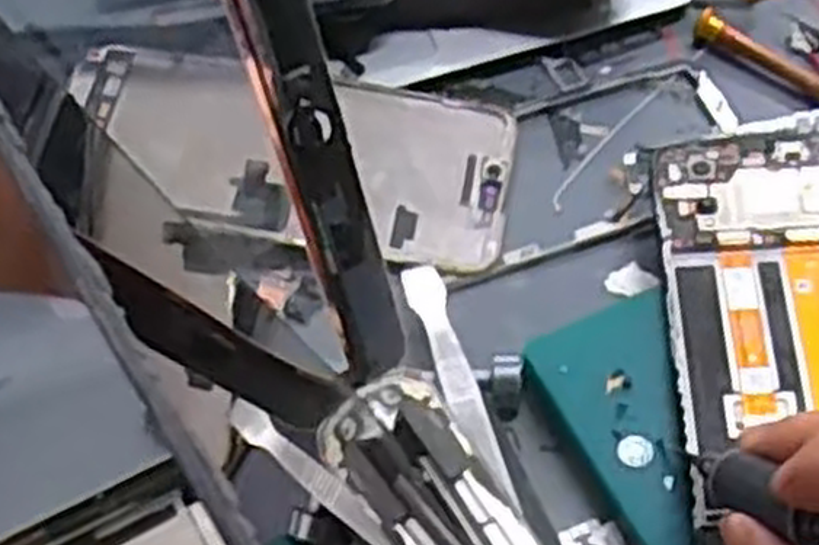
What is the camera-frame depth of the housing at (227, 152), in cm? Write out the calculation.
Opposite edges: (67, 90), (511, 166)
Real size across the view ≈ 15.7 cm
Size in the image = √((511 − 67)² + (166 − 90)²) = 450 px
Focal length ≈ 1150 px
Depth = focal length × real size / size in the image = 1150 × 15.7 / 450 = 40.1 cm
